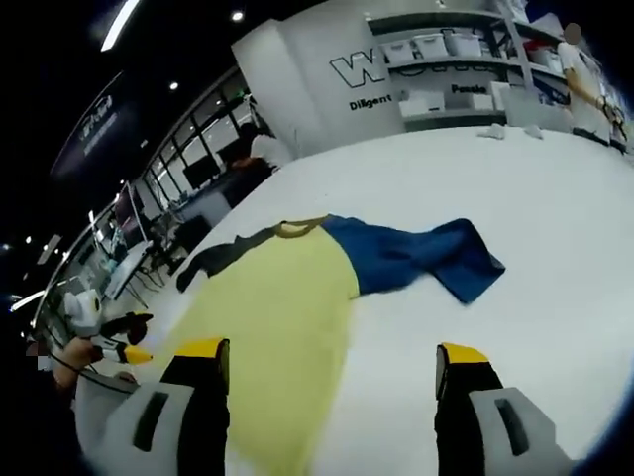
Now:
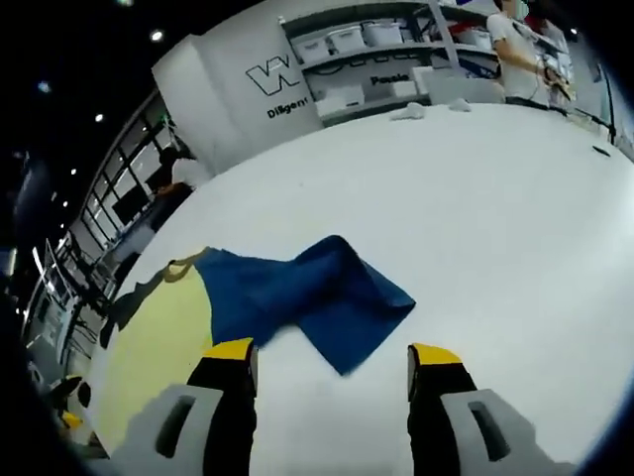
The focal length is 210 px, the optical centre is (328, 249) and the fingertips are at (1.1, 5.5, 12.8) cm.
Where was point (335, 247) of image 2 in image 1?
[463, 227]
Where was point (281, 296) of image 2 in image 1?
[423, 255]
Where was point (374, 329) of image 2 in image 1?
[479, 284]
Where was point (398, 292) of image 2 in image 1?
[495, 262]
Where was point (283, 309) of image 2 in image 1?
[426, 263]
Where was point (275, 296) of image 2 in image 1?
[418, 254]
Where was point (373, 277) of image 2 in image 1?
[483, 250]
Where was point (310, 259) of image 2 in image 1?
[444, 232]
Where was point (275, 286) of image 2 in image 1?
[415, 248]
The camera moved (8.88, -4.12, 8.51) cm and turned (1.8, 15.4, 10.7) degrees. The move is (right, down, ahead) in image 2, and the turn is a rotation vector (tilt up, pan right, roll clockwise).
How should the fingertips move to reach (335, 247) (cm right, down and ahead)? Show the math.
In image 1: (463, 227)
Lens distortion: too large to triangulate
Depth ≈ 17.0 cm
Right of the camera = (x - centre x) × depth / focal length = (335 - 328) × 17.0 / 210 = 0.6 cm
Down from the camera = (y - centre y) × depth / focal length = (247 - 249) × 17.0 / 210 = -0.2 cm
From the fingertips = (right, down, depth) - fingertips = (0.6, -0.2, 17.0) - (1.1, 5.5, 12.8) = (-0.5, -5.7, 4.2) cm
Between the fingers? no
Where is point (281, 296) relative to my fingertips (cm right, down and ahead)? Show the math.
In image 1: (423, 255)
Lens distortion: too large to triangulate
Depth ≈ 16.4 cm
Right of the camera ≈ -3.8 cm
Down from the camera ≈ 3.8 cm
From the fingertips = (right, down, depth) - fingertips = (-3.8, 3.8, 16.4) - (1.1, 5.5, 12.8) = (-4.9, -1.7, 3.6) cm
Between the fingers? no
